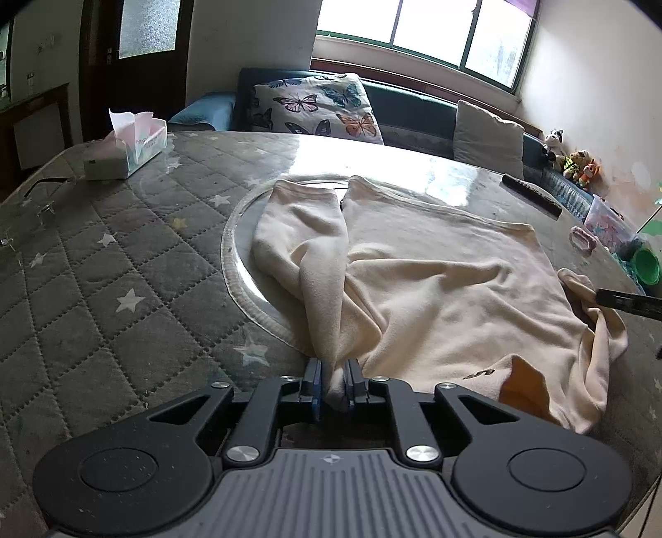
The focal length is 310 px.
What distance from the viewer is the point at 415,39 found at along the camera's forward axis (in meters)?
1.931

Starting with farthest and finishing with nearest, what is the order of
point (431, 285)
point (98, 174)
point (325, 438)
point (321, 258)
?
point (98, 174)
point (431, 285)
point (321, 258)
point (325, 438)

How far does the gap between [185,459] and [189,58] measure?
2111mm

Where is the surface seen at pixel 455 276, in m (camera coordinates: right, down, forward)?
(0.117, -0.014, 0.281)

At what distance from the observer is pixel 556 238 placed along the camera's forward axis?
443mm

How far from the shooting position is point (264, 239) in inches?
10.48

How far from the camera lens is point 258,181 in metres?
0.363

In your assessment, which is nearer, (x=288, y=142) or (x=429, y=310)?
(x=429, y=310)

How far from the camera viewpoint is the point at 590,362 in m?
0.219

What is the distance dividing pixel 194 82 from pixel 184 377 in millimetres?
2006

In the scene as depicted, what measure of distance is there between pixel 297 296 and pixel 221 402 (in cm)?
14.7

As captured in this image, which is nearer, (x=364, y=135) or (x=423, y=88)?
(x=364, y=135)

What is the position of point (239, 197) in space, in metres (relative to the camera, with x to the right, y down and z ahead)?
(-0.107, -0.106, 0.327)

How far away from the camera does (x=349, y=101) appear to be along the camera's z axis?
1.404 meters

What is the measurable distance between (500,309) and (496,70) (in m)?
3.173

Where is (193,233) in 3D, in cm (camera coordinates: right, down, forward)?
(-13.3, -5.5, 26.7)

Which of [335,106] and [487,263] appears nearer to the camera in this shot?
[487,263]

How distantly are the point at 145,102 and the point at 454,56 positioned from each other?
2589 mm

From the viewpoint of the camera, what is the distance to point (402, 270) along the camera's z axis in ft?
0.879

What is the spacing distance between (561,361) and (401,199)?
0.272 meters

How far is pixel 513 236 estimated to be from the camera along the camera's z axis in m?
0.375

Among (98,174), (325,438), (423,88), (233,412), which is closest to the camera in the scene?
(233,412)

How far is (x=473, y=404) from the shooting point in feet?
0.277
